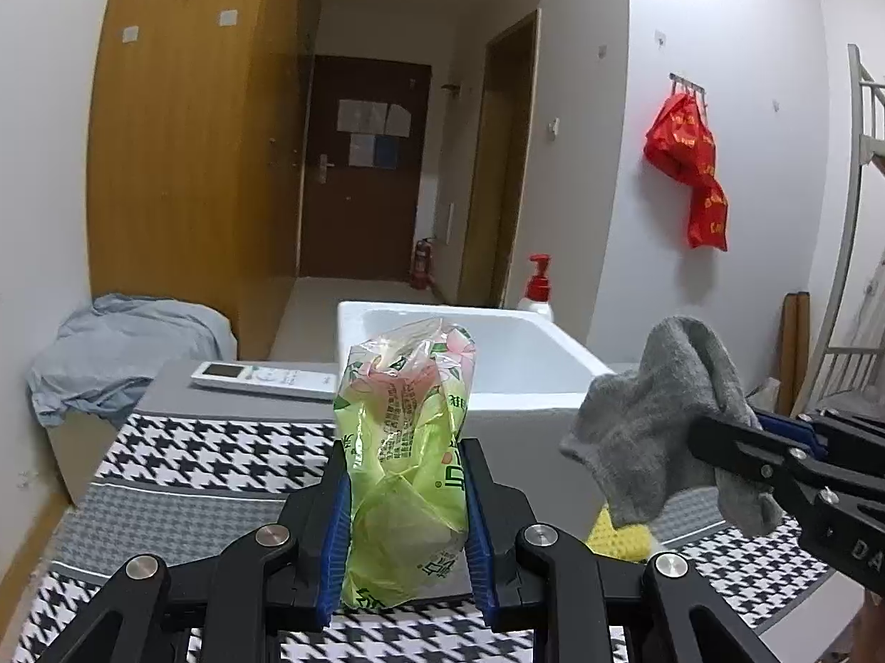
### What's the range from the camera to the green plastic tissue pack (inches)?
4.8 in.

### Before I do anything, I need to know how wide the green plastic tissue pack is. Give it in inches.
1.1 in.

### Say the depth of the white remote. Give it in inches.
20.5 in.

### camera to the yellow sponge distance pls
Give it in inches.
11.8 in.

